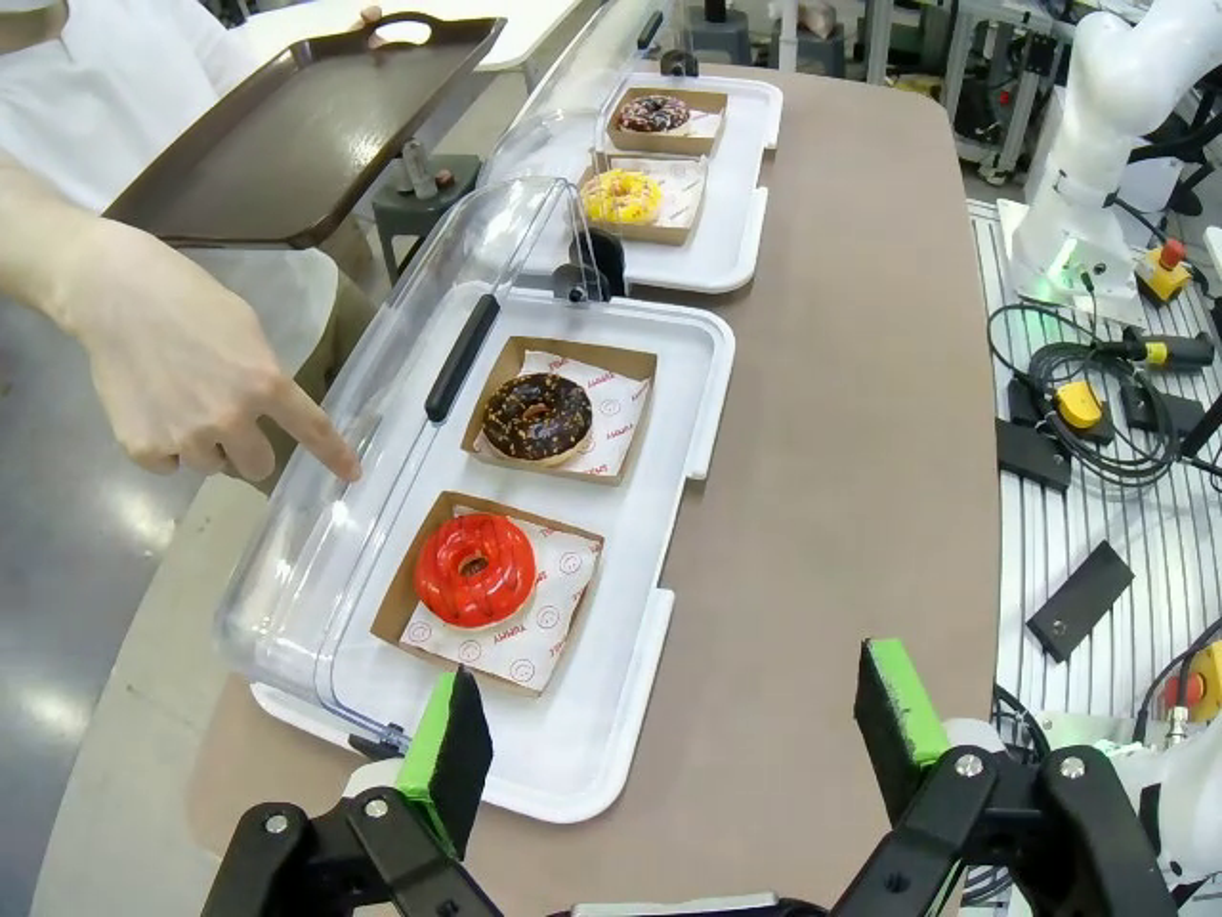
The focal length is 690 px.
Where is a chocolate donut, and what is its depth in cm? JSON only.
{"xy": [541, 415], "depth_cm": 57.7}
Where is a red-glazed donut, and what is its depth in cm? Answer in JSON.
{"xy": [478, 562], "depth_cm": 52.0}
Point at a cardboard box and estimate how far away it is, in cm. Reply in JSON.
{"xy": [634, 363], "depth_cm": 61.0}
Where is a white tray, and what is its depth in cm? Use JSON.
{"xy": [566, 744], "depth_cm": 45.3}
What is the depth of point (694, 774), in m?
0.45
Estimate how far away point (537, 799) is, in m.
0.42
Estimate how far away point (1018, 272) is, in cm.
86.2
